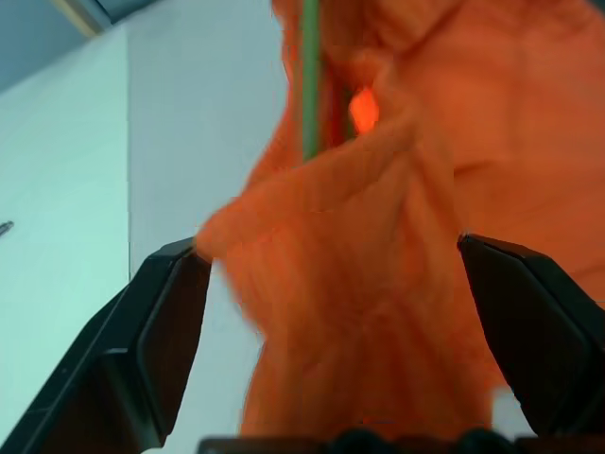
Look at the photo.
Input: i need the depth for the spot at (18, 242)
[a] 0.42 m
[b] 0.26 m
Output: a
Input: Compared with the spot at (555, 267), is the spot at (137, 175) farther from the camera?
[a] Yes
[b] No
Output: a
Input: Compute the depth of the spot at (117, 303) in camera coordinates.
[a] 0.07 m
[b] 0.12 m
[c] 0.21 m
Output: a
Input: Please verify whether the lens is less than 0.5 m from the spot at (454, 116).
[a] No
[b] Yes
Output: b
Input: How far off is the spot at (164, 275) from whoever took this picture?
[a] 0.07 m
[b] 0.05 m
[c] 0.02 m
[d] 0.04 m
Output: a
